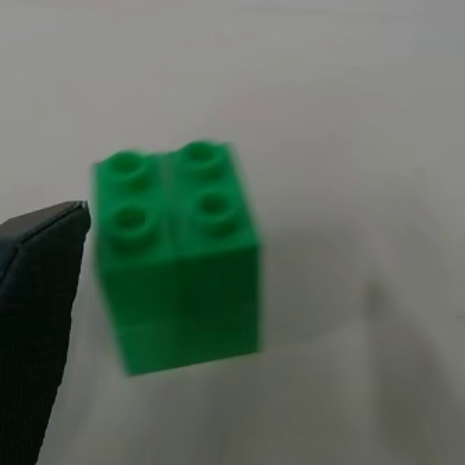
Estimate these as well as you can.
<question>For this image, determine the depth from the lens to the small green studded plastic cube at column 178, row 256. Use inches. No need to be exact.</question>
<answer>About 4 inches</answer>
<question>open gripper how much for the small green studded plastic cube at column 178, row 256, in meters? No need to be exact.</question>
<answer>About 0.03 meters</answer>
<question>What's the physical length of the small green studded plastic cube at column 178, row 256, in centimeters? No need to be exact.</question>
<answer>About 5 centimeters</answer>
